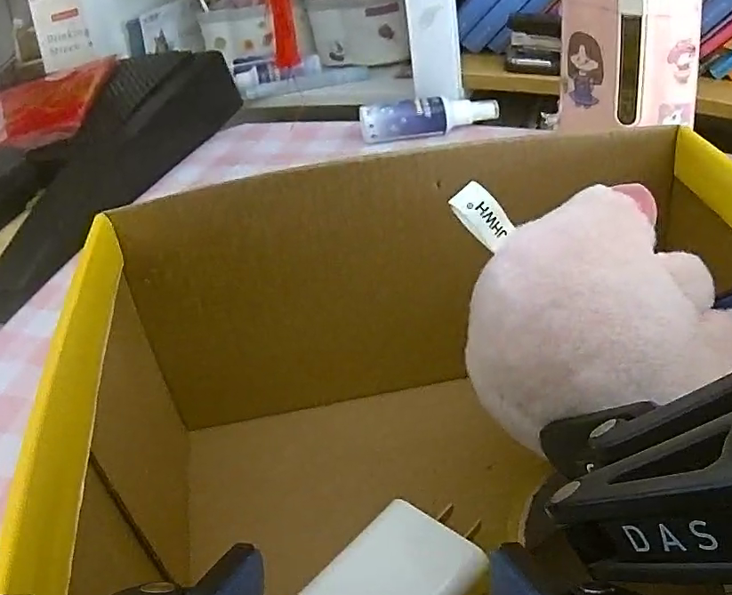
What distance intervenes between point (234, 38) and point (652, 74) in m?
0.576

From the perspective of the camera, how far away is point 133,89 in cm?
61.7

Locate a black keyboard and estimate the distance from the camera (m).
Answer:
[84, 148], 0.545 m

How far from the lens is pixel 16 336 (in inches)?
15.52

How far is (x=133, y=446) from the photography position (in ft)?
0.707

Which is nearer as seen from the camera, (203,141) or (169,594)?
(169,594)

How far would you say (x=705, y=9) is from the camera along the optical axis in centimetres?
52.0

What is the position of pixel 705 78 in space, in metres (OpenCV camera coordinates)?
(0.321, -0.222, 0.557)

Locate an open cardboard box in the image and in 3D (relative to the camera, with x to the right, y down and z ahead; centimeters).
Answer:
(71, 353), at (-8.4, 1.4, 17.5)

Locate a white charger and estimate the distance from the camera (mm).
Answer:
(391, 589), 195 mm

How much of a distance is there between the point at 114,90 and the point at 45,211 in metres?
0.191

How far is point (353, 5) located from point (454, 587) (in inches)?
26.33

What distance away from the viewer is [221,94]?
2.175ft

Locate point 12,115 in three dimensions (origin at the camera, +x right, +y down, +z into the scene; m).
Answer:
(-0.374, -0.207, 0.621)

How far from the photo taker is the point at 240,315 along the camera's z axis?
0.271 meters

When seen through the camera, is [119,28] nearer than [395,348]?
No

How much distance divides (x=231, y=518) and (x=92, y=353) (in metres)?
0.106

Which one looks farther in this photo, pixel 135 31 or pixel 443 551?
pixel 135 31

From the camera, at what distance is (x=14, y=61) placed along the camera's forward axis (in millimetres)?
914

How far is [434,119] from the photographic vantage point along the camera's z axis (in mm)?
548
